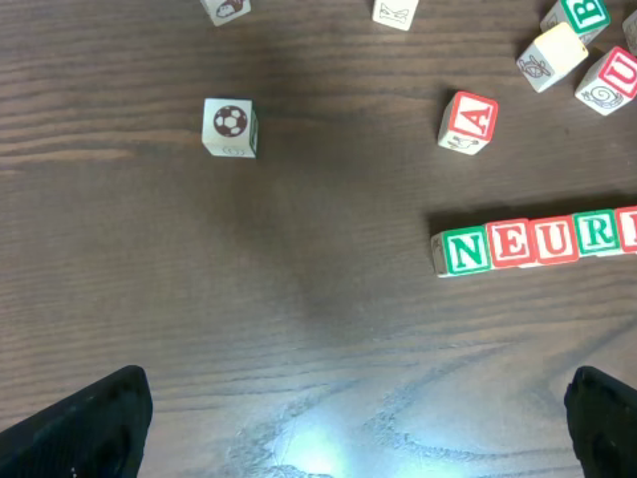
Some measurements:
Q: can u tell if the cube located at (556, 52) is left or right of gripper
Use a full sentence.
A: The lateral correction needed for the cube located at (556, 52) is to the right.
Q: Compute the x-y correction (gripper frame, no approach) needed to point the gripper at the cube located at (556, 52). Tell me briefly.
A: It's 13.8 cm right and 5.8 cm up.
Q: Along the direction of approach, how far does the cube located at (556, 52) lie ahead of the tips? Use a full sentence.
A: The forward offset of the cube located at (556, 52) from the gripper's fingertips along the gripper's axis is 25.1 cm.
